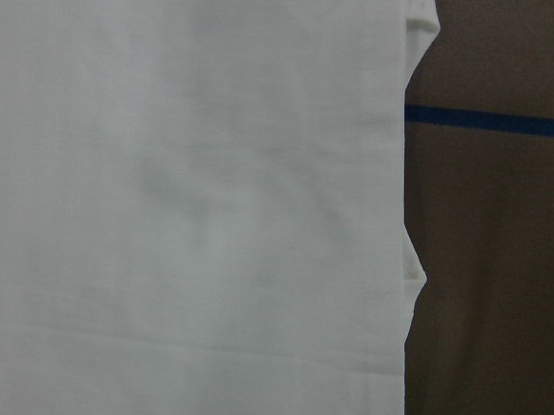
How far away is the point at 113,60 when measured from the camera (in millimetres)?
288

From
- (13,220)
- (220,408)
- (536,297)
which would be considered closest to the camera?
(536,297)

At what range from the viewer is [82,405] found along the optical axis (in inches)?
11.42

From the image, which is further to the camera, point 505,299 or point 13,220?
point 13,220

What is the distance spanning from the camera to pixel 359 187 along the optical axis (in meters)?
0.259

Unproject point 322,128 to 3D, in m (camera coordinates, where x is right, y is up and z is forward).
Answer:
(0.027, 0.048, 0.263)

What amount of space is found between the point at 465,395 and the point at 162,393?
18.3cm

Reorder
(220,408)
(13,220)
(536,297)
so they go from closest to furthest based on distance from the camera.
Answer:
(536,297) → (220,408) → (13,220)

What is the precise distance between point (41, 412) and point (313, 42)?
0.298 meters

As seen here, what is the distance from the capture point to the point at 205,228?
0.275 metres

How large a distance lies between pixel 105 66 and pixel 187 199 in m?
0.105

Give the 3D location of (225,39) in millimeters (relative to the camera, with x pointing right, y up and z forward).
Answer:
(-32, 106, 275)

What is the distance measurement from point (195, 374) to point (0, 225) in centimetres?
16.7

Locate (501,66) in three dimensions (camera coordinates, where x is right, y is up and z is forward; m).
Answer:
(0.128, 0.081, 0.250)

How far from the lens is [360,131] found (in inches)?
10.22

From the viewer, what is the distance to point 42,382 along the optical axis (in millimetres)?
295

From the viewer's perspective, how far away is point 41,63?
296mm

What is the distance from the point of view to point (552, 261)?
24.5 cm

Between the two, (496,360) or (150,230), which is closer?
(496,360)

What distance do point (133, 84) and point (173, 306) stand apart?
146mm

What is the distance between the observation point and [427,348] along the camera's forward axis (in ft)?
0.839

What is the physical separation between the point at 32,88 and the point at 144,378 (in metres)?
0.207
